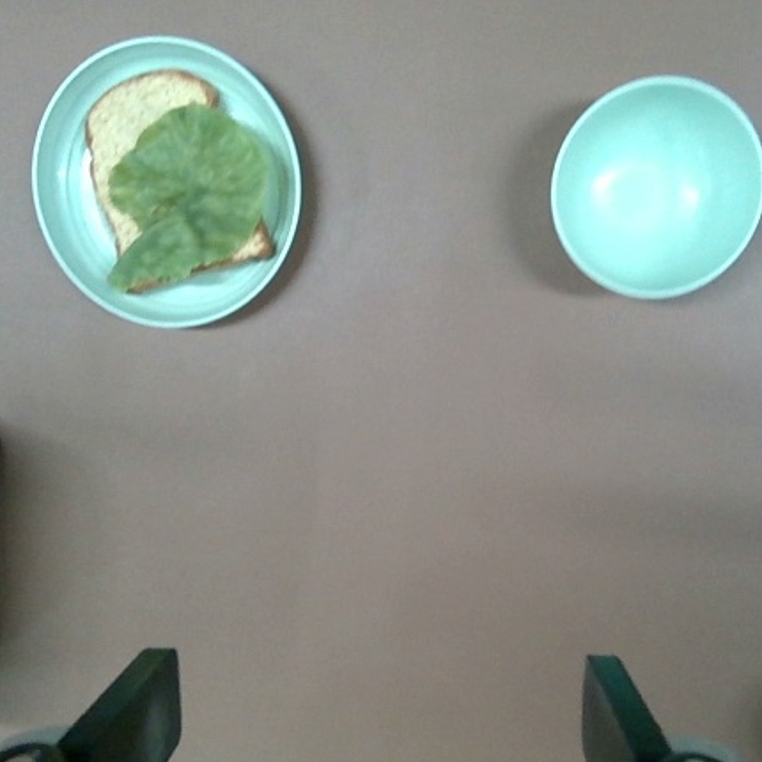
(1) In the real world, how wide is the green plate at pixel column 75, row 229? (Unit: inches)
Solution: Roughly 7.8 inches.
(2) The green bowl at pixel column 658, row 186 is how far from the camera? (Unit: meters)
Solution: Roughly 0.480 meters.
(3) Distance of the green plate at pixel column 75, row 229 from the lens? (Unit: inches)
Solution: Roughly 20.0 inches.
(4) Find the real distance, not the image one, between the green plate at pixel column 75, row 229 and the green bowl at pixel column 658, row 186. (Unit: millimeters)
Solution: Roughly 425 millimeters.
